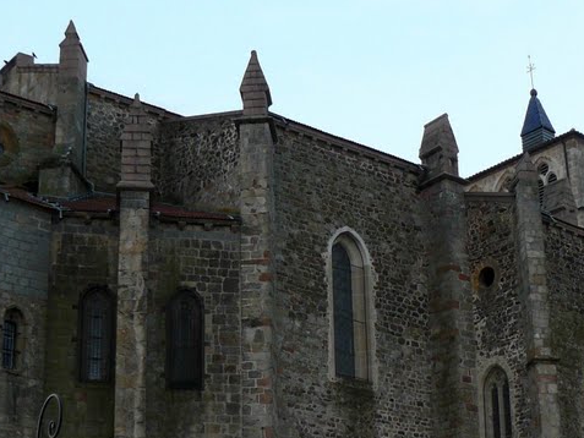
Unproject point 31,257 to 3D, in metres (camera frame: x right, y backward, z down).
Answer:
(-5.41, -25.42, 0.80)

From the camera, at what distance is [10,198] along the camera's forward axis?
25379 mm

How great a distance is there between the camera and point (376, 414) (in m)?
28.7

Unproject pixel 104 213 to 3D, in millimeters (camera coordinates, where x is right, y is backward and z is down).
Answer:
(-3998, -26238, -117)

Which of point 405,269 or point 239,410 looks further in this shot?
point 405,269

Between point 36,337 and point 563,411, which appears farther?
point 563,411

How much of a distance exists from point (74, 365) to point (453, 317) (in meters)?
9.90

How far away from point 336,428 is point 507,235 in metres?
7.24

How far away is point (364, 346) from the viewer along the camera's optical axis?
96.4ft

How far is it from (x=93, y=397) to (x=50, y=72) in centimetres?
1063

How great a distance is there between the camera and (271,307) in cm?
2625

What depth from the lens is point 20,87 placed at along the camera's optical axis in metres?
32.3

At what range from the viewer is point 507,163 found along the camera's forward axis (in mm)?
56650

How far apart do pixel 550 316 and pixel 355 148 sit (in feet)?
21.5

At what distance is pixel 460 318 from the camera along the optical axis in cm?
3020

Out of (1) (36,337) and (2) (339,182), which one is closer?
(1) (36,337)

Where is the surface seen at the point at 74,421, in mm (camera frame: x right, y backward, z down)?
(-4408, -24692, 4098)

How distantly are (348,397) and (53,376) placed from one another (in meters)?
7.17

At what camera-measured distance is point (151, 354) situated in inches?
1008

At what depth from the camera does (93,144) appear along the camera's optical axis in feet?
102

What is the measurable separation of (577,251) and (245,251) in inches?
440
